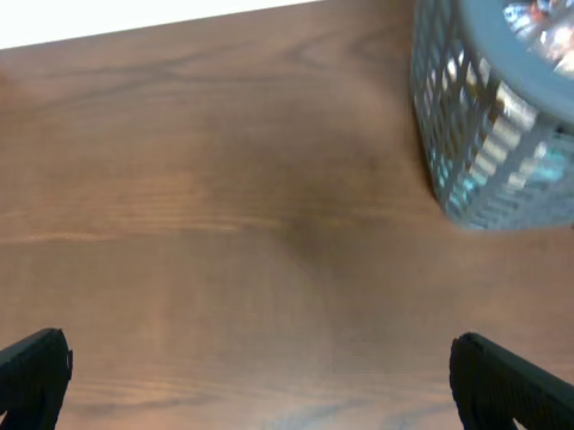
How far does the camera sit from the surface at (190, 376)? Answer: 403 mm
Camera distance of the surface at (77, 104)? Answer: 558 mm
Give me the range from the camera to the surface at (190, 68). Answer: 556 mm
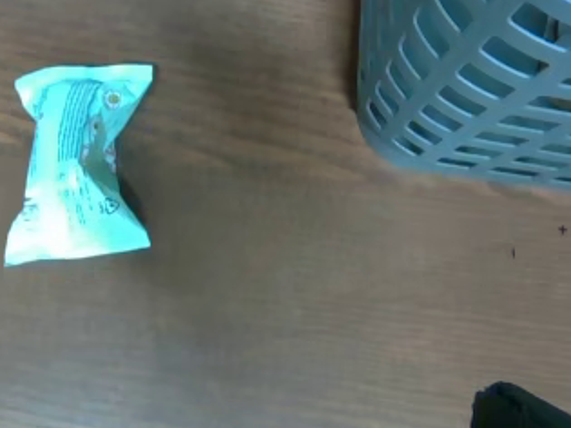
How far does the camera sit from the surface at (548, 129)? Answer: 285 mm
Camera distance of the surface at (555, 285)? Answer: 401 mm
Give me the range from the camera to the surface at (19, 347). Answer: 319 mm
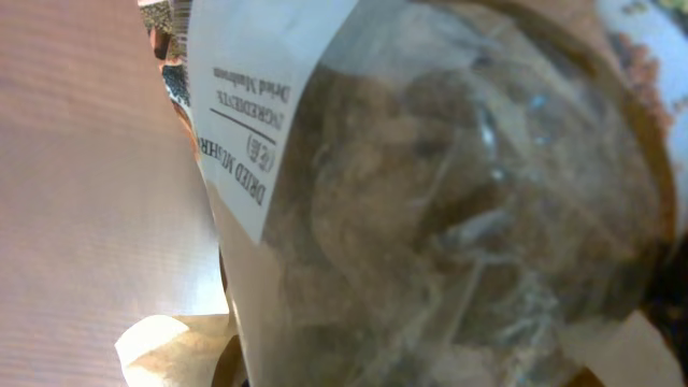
How far does the camera sit from the surface at (149, 94)? Answer: 214 mm
Camera distance of the surface at (205, 214)? Answer: 227 mm
Give me the range from the camera to the surface at (24, 186). Answer: 208 mm
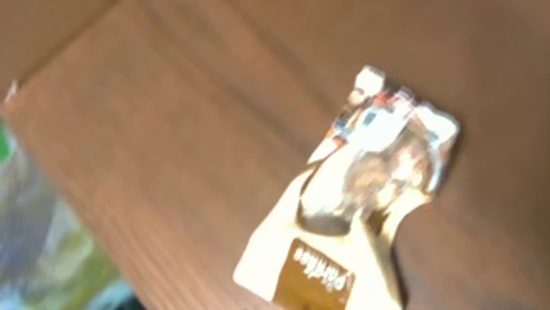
How far does the camera sit from the surface at (124, 117)? Answer: 538 mm
Camera distance of the surface at (108, 54)? Answer: 561 mm
Give me the range from the camera to the surface at (324, 227). Answer: 430 mm
